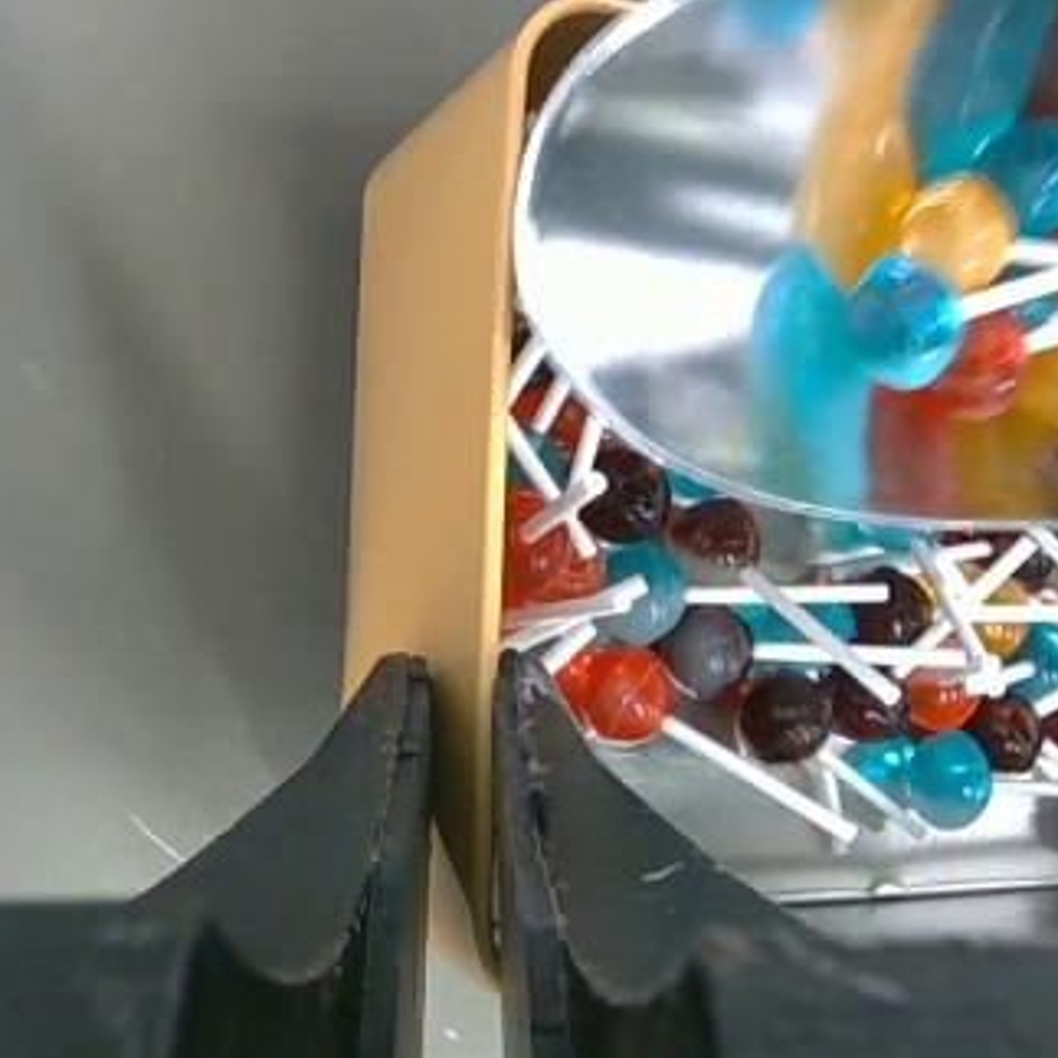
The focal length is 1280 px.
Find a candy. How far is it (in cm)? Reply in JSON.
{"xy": [784, 715], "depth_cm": 19.3}
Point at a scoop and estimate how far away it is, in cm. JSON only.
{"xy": [908, 227], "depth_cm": 15.6}
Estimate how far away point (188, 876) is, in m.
0.09
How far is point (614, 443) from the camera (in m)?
0.18
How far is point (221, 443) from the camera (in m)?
0.19
